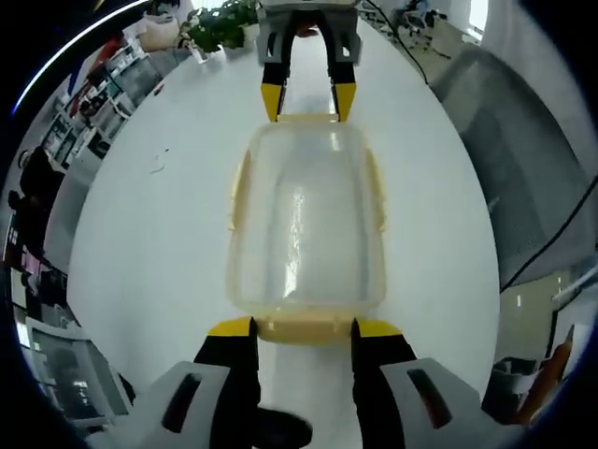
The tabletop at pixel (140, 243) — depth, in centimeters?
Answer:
26.7 cm.
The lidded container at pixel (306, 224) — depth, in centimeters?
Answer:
19.7 cm.
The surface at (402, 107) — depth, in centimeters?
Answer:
28.3 cm.
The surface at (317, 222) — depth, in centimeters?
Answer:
19.7 cm.
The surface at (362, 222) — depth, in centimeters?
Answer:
19.4 cm.
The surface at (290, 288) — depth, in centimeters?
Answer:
18.0 cm.
